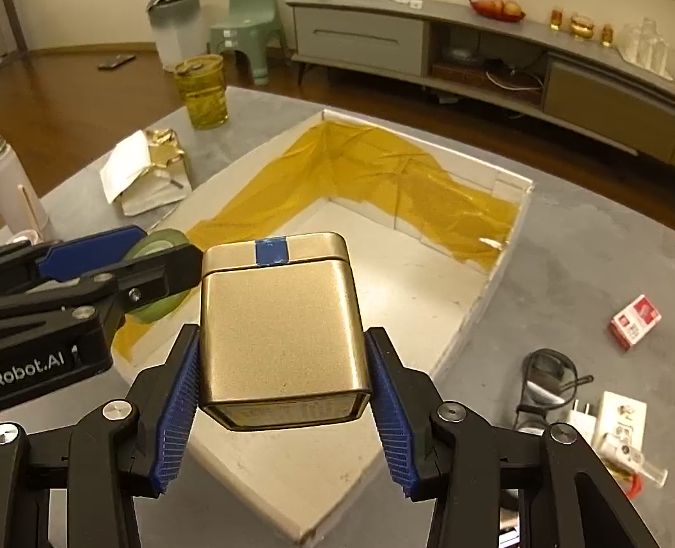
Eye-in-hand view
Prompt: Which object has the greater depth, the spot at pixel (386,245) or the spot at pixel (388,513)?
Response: The spot at pixel (386,245).

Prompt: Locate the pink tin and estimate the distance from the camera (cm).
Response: Not in frame.

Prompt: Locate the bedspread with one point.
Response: Bedspread not visible.

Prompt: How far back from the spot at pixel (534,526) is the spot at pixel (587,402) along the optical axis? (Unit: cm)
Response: Around 21.7 centimetres.

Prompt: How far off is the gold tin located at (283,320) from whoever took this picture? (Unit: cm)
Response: Around 10.1 centimetres.

